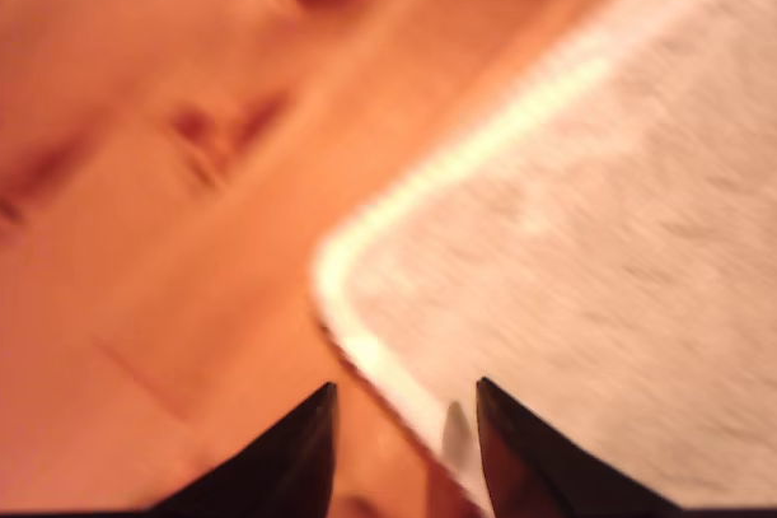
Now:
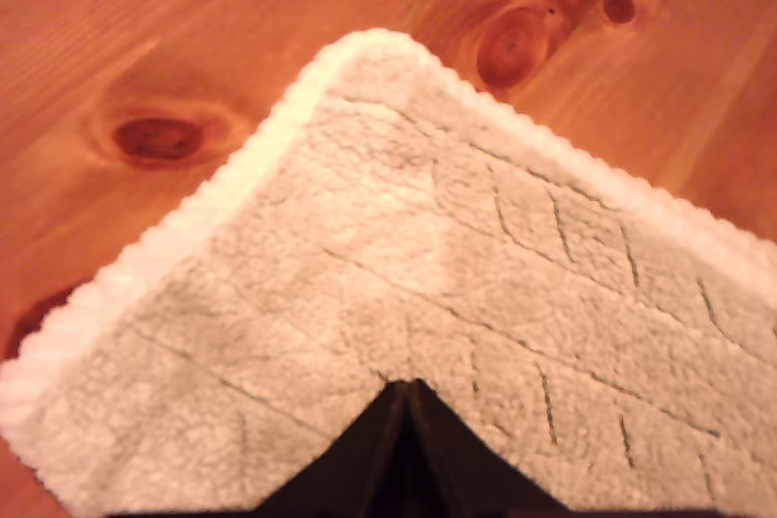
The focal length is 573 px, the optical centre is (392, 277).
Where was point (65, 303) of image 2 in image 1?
[272, 121]
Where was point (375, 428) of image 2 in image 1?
on the gripper
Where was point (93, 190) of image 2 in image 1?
[280, 39]
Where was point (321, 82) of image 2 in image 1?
out of view
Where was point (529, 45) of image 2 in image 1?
out of view
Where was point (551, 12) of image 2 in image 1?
out of view
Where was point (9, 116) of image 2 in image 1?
out of view
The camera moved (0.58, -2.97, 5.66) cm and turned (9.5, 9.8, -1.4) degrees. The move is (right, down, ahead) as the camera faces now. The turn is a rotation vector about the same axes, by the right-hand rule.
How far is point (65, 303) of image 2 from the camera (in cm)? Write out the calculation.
Match in image 1: (272, 121)
Lens distortion: small
Without the rotation = (272, 121) rotated by (-9.5, -9.8, 1.4) degrees = (173, 210)
Shift in x = 173 - 65 = 108 px
Pixels from centre = 173 - 392 = -219 px
Depth = (focal length * move right - pixels from centre * move ahead) / shift = (573 * 0.58 - (-219) * 5.66) / 108 = (332.34 - (-1239.54)) / 108 = 1571.88 / 108 = 14.6 cm
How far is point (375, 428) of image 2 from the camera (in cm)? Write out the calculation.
Match in image 1: it moves with the camera, so can't triangulate
Depth by eye ≈ 10.6 cm
